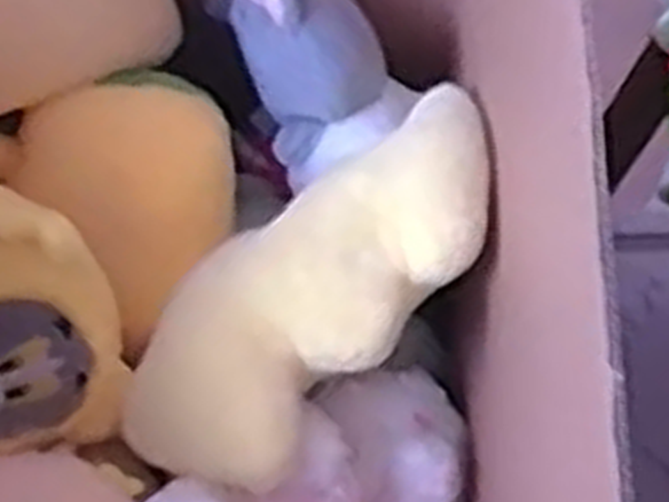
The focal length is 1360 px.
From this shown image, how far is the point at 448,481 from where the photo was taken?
0.812 m

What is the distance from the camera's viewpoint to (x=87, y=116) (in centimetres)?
83.8

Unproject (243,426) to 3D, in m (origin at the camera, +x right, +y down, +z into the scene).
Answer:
(-0.049, 0.095, 0.730)

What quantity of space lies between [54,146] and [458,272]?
262 millimetres

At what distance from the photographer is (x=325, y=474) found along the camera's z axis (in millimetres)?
750

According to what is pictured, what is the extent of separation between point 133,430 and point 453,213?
0.219 meters

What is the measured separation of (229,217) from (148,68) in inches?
4.59

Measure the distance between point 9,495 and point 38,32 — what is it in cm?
27.2

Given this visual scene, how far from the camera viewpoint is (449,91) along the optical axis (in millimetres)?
843

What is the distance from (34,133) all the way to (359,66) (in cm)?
20.4

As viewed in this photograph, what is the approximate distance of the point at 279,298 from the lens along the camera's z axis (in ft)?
2.492

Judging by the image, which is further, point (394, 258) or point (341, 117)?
point (341, 117)

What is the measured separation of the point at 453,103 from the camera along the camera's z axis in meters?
0.830

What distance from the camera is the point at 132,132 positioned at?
855mm

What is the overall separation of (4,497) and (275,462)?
15.5 centimetres

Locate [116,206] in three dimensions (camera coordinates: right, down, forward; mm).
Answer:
(-140, -28, 873)

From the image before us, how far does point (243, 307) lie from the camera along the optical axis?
764 mm

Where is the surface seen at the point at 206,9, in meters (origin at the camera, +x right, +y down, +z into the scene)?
(-0.086, -0.161, 0.915)

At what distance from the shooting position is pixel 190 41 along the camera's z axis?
93.2 centimetres
